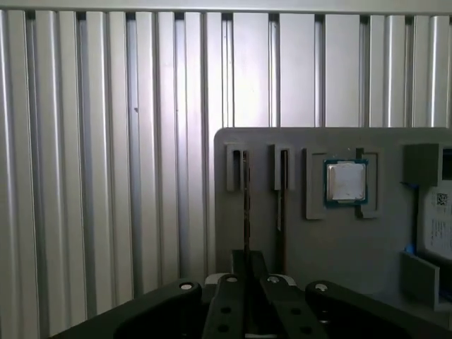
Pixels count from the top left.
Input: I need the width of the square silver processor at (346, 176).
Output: That'd be about 0.031 metres.
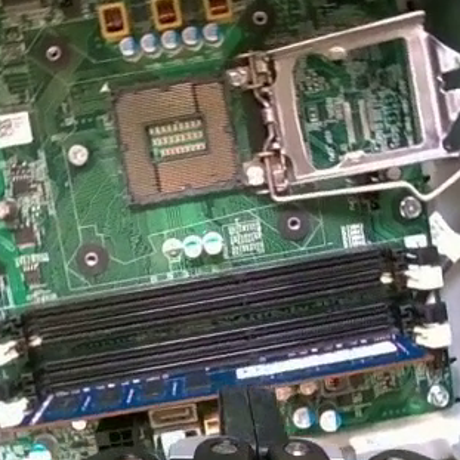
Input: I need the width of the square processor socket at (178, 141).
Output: That'd be about 0.040 metres.
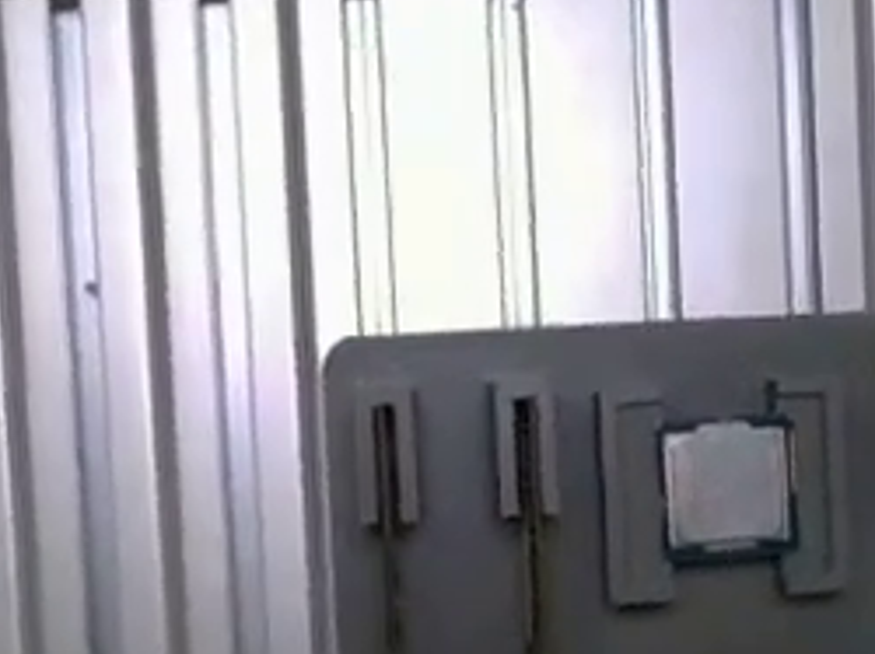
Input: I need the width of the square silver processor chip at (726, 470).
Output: That'd be about 0.033 metres.
